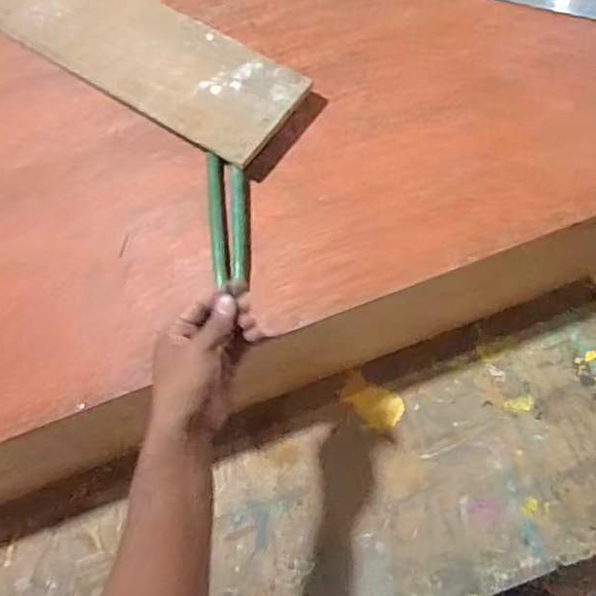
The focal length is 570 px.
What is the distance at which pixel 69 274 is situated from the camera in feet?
2.43

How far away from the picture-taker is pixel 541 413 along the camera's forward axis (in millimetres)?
736

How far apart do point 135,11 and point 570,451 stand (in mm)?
846

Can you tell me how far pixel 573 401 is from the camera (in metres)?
0.73

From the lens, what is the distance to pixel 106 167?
792 millimetres

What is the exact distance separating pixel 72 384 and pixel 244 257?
23.9 cm

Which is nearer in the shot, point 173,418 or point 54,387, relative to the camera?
point 173,418

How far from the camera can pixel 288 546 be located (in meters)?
0.75

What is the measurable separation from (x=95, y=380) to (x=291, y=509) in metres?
0.30

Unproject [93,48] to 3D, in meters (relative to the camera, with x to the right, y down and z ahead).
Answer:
(-0.259, -0.323, 0.861)

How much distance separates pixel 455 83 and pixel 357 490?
55.4cm

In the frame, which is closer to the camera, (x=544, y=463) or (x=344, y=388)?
(x=544, y=463)

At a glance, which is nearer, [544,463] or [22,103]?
[544,463]

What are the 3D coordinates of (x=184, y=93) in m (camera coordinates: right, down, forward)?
(-0.132, -0.251, 0.788)

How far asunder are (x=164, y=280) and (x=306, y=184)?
20.7 cm

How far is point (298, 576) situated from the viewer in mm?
731

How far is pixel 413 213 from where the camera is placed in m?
0.68

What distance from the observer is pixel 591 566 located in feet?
4.48

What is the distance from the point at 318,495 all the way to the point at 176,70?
591 millimetres

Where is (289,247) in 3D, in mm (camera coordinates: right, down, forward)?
(-3, -54, 695)

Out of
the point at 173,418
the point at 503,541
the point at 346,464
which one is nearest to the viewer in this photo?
the point at 173,418

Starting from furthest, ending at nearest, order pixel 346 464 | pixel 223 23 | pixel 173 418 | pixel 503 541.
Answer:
pixel 223 23
pixel 346 464
pixel 503 541
pixel 173 418

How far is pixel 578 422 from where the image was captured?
2.355ft
